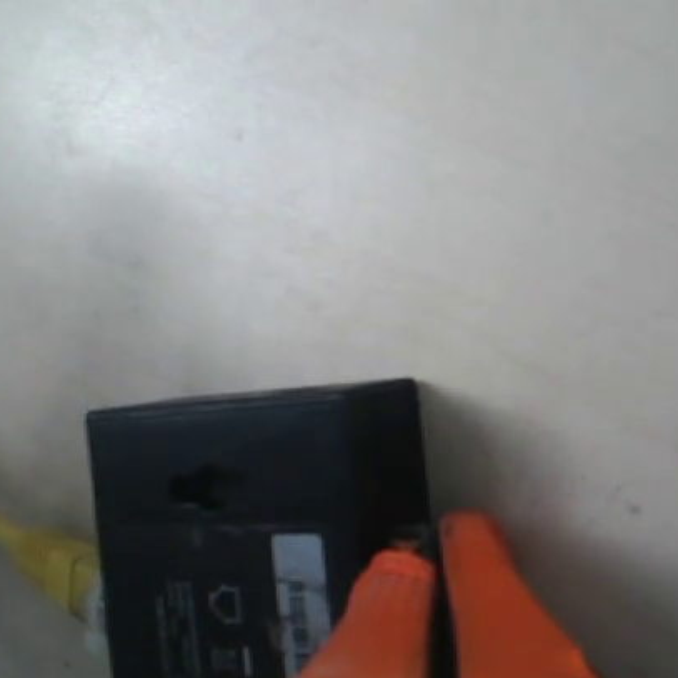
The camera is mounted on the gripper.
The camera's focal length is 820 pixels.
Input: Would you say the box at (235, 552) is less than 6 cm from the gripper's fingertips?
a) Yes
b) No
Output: a)
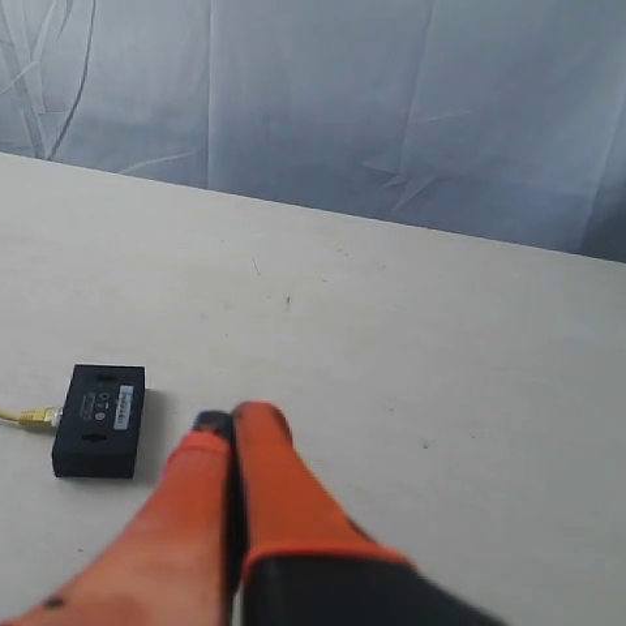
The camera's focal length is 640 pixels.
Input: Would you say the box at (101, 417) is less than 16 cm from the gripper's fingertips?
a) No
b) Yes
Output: a)
